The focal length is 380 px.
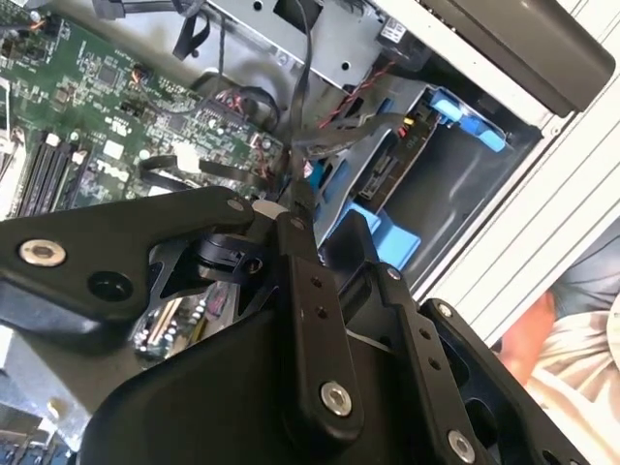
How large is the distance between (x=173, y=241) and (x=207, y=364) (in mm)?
34

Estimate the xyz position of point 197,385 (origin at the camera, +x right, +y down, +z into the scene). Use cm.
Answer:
(-1.9, 2.5, 6.3)

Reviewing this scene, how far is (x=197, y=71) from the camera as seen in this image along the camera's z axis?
0.308m

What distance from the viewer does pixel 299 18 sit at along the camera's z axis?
0.221 meters

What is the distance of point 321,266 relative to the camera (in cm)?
10.1

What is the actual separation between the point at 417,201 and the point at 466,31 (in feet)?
0.427

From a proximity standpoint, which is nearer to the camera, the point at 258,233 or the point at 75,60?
the point at 258,233

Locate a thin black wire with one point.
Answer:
(297,105)

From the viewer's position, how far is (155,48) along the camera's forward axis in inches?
11.67

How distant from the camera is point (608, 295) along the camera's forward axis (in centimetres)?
68.9

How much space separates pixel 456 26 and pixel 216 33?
0.643ft

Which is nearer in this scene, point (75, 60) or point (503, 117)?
point (503, 117)

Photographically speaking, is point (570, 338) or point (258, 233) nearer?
point (258, 233)

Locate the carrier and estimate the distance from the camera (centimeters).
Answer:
[388, 237], 23.0 centimeters

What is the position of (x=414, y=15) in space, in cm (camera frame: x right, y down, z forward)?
(4.5, -9.3, 16.4)

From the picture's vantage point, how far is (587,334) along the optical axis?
26.75 inches

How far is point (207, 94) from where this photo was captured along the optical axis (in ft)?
1.022

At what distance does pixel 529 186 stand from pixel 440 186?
20.8cm

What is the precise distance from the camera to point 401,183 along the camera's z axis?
308 millimetres
